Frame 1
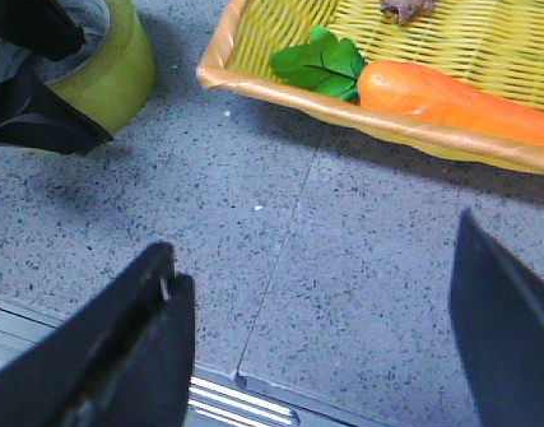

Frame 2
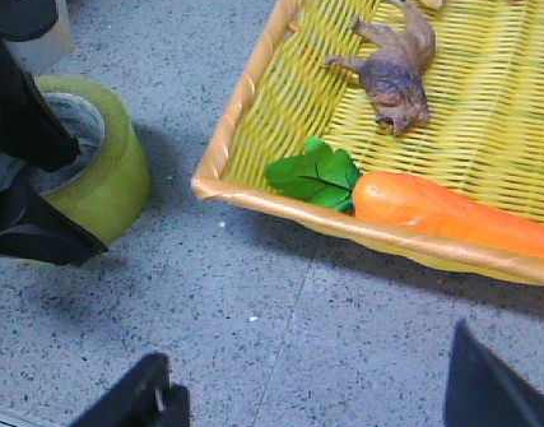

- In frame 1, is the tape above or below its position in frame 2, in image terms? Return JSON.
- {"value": "above"}
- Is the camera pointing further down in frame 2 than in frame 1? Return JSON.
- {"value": "no"}
